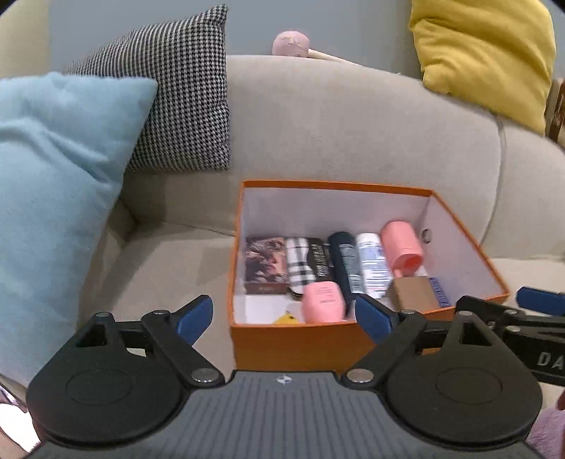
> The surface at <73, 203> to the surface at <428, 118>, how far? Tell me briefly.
Close to 51.1 centimeters.
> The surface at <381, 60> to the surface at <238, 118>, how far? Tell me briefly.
Close to 36.1 centimeters.
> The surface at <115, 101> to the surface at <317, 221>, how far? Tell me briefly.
Close to 31.3 centimeters.
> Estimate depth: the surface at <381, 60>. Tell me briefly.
Around 45.2 centimeters.
